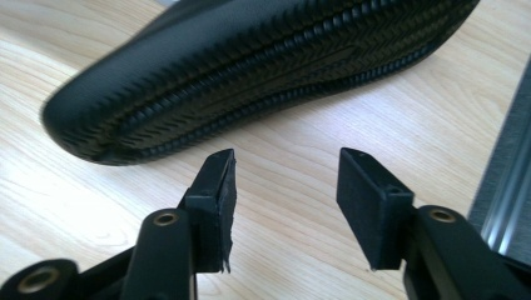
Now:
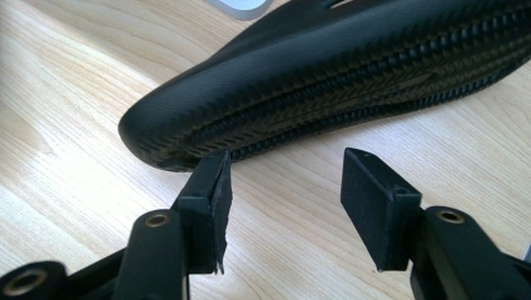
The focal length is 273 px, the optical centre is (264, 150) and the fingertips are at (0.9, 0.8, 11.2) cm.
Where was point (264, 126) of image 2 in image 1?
[195, 111]
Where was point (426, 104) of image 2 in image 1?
[363, 80]
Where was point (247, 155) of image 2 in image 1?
[189, 144]
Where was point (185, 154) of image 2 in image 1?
[121, 145]
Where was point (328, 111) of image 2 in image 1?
[259, 92]
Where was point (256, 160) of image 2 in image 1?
[201, 148]
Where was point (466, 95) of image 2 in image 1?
[402, 70]
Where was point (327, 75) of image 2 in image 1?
[251, 48]
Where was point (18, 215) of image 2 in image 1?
out of view
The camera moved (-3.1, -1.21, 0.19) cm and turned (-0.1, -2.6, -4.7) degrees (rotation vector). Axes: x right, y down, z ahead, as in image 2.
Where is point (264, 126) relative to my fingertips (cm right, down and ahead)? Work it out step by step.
In image 1: (195, 111)
Lens distortion: small
Corrected for the turn = (195, 111) rotated by (0.1, 2.6, 4.7) degrees = (211, 106)
Shift in x = 211 - 264 = -53 px
Pixels from centre = 211 - 264 = -53 px
Depth = (focal length * move right - pixels from centre * move ahead) / shift = (273 * (-3.1) - (-53) * 0.19) / (-53) = (-846.3 - (-10.07)) / (-53) = -836.23 / (-53) = 15.8 cm
Right of the camera = (x - centre x) * depth / focal length = (264 - 264) * 15.8 / 273 = 0.0 cm
Down from the camera = (y - centre y) * depth / focal length = (126 - 150) * 15.8 / 273 = -1.4 cm
Offset = (right, down, depth) - fingertips = (0.0, -1.4, 15.8) - (0.9, 0.8, 11.2) = (-0.9, -2.2, 4.6) cm
If I closed now, would that point be between the fingertips? no
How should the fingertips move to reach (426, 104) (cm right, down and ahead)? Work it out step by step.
In image 1: (363, 80)
Lens distortion: small
Corrected for the turn = (363, 80) rotated by (0.1, 2.6, 4.7) degrees = (383, 87)
Shift in x = 383 - 426 = -43 px
Pixels from centre = 383 - 264 = 119 px
Depth = (focal length * move right - pixels from centre * move ahead) / shift = (273 * (-3.1) - 119 * 0.19) / (-43) = (-846.3 - 22.61) / (-43) = -868.91 / (-43) = 20.2 cm
Right of the camera = (x - centre x) * depth / focal length = (426 - 264) * 20.2 / 273 = 12.0 cm
Down from the camera = (y - centre y) * depth / focal length = (104 - 150) * 20.2 / 273 = -3.4 cm
Offset = (right, down, depth) - fingertips = (12.0, -3.4, 20.2) - (0.9, 0.8, 11.2) = (11.1, -4.2, 9.0) cm
If I closed now, would that point be between the fingertips? no
